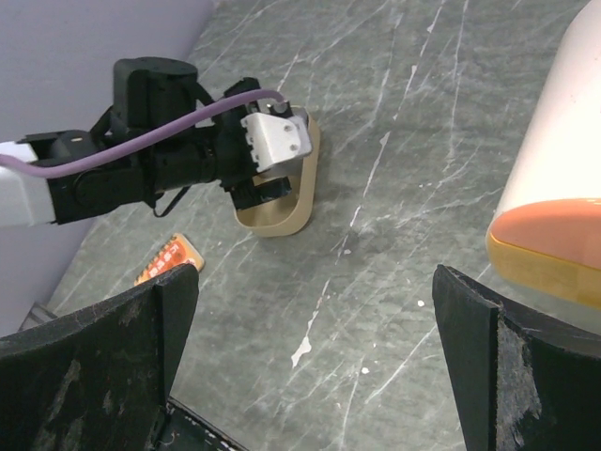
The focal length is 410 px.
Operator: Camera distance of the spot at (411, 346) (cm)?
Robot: 42.6
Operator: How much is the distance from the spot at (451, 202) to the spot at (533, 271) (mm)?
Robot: 203
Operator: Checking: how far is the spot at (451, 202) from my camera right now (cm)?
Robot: 46.7
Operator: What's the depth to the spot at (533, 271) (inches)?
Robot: 10.7
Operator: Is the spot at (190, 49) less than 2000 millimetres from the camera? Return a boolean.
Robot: true
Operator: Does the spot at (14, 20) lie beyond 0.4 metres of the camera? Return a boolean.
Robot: true
